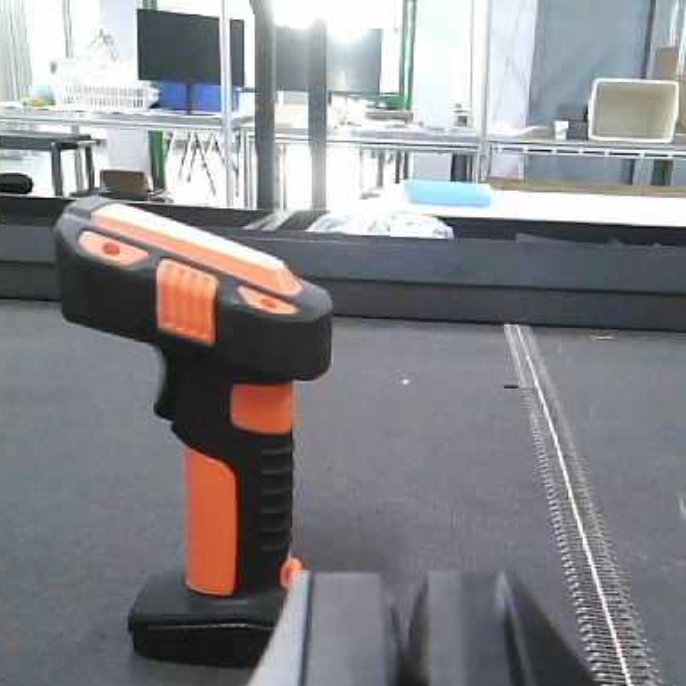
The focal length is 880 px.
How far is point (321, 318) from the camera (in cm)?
33.0
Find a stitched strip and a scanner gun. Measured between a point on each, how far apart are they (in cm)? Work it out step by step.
Stitched strip: at (574, 481), depth: about 56.2 cm
Scanner gun: at (218, 428), depth: about 34.4 cm
Difference in the image plane: about 18.5 cm
Depth difference = 56.2 - 34.4 = 21.8 cm
Straight-line distance = sqrt(difference in the image plane^2 + depth difference^2) = sqrt(18.5^2 + 21.8^2) = 28.6 cm
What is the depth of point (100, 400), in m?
0.669
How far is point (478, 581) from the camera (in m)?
0.109
